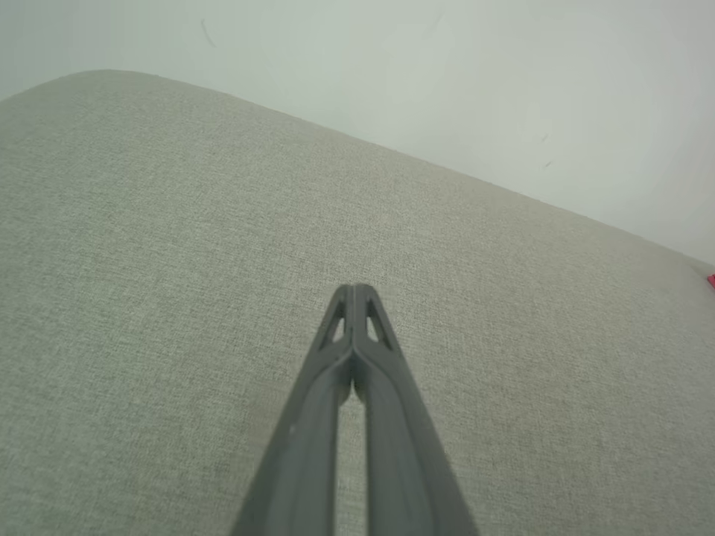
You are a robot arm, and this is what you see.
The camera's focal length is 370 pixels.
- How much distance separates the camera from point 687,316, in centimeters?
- 33.5cm.
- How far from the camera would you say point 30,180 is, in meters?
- 0.217m.
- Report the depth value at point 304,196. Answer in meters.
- 0.278m.
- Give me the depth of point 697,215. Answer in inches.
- 25.0in.
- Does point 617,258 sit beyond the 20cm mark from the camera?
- Yes.
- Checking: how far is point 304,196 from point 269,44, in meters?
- 0.357m.
